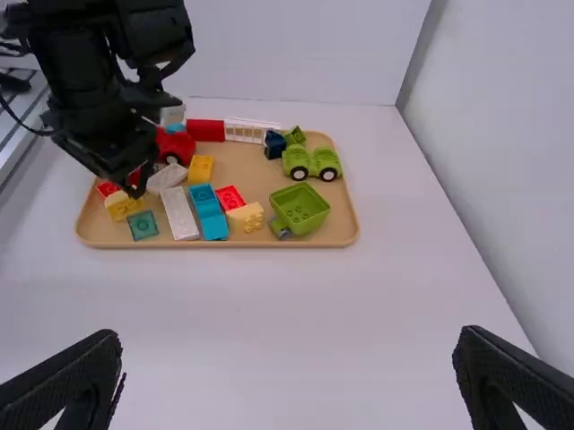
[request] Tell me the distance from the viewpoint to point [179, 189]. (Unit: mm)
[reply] Looks like 507 mm.
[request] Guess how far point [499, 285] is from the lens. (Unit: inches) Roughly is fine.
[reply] Depth: 20 in.
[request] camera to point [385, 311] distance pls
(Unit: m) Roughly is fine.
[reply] The camera is 0.43 m from point [385, 311].
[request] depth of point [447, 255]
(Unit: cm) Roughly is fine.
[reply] Looks like 50 cm.
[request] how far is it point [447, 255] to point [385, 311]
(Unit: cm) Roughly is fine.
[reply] approx 14 cm
